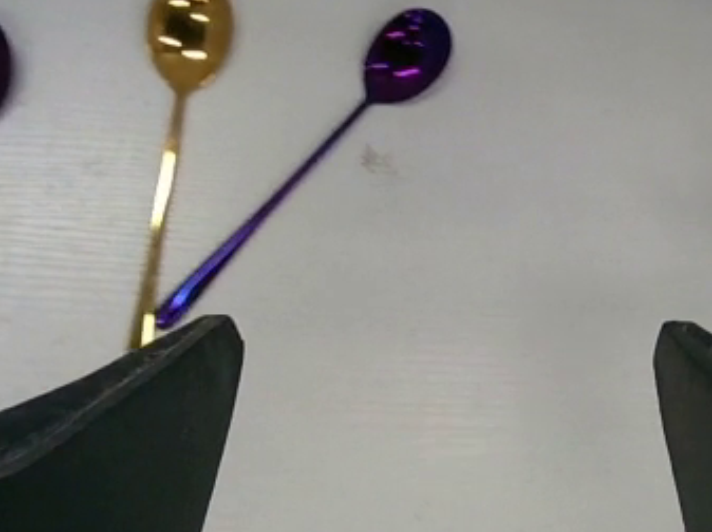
Increasing the gripper's distance from the dark purple spoon at x=408, y=51 requires a lateral move to the right.
In the image, the sideways direction away from the gold spoon at x=193, y=9 for the gripper is right.
